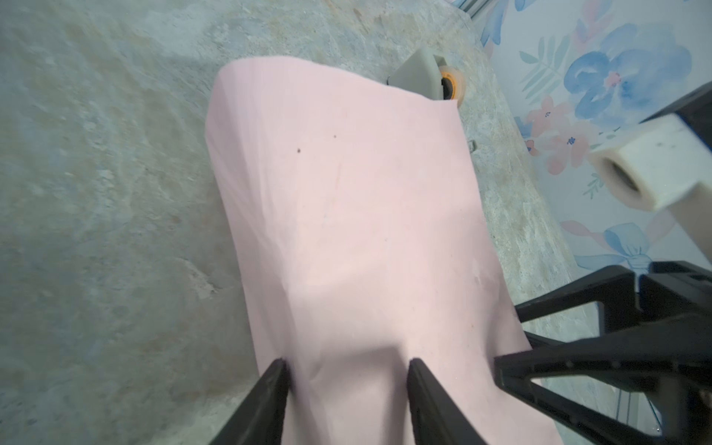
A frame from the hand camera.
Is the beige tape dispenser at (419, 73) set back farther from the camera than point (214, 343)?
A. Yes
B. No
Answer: A
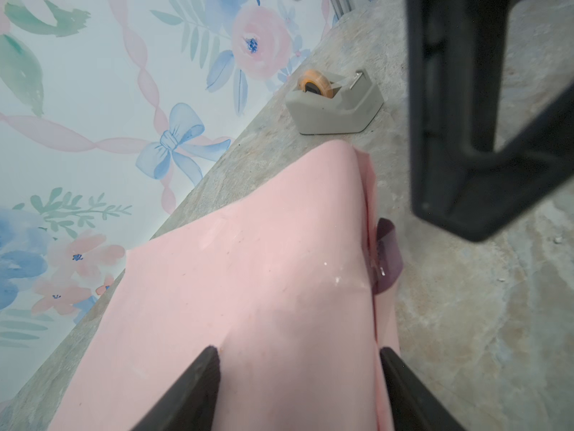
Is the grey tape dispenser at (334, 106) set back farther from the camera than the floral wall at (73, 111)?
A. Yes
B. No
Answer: B
